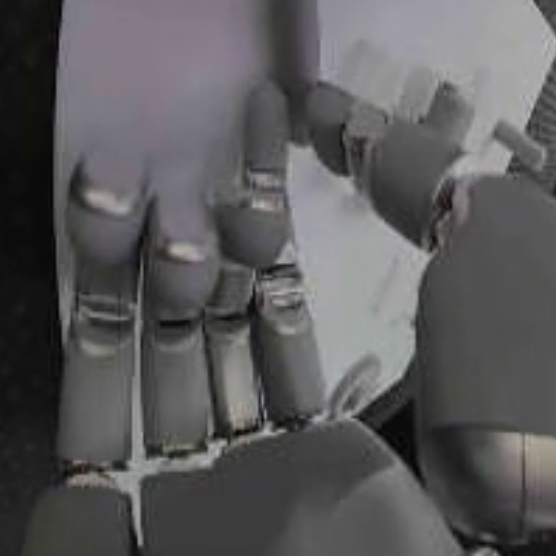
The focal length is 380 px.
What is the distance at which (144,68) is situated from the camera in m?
0.099

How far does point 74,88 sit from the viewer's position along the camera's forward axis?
0.091 metres

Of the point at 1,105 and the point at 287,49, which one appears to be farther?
the point at 287,49

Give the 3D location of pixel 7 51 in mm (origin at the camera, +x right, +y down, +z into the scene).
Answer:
(-74, -44, 78)

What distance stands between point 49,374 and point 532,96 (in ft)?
1.273

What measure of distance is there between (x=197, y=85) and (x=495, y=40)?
192 mm

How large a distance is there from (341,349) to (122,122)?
22.2cm

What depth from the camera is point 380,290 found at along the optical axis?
0.898ft

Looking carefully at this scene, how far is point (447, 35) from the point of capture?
0.161 meters

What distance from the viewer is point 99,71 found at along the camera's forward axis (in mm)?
92

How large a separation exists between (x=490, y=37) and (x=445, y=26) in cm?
5.6

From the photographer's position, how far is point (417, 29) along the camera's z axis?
0.485 ft

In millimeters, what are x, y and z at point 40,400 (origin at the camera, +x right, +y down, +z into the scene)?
(-104, 45, 147)

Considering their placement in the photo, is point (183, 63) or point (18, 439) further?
point (18, 439)

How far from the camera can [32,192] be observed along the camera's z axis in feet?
0.337

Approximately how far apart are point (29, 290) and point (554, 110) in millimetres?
497

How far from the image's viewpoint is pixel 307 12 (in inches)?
4.11

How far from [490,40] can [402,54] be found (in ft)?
0.285

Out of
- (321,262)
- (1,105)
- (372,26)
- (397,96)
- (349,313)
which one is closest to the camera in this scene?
(1,105)

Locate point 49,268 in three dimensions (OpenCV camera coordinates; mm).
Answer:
(-80, 0, 119)

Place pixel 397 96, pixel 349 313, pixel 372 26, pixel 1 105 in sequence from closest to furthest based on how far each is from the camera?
1. pixel 1 105
2. pixel 372 26
3. pixel 397 96
4. pixel 349 313

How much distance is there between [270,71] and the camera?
12.2 centimetres
